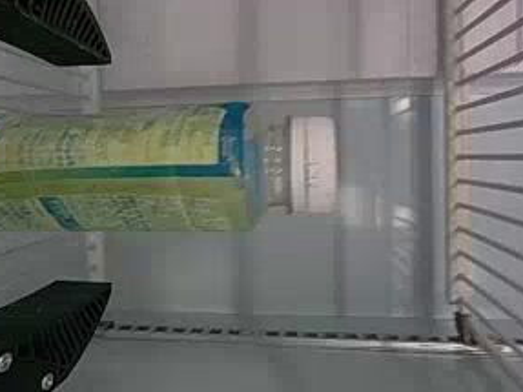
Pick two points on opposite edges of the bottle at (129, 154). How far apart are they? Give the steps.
Real span ≈ 5.1 cm
Endpoints: (129, 110), (129, 230)
Apparent span = 230 − 110 = 120 px
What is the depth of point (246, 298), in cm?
33.7
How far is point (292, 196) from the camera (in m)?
0.153
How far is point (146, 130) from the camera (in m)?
0.153
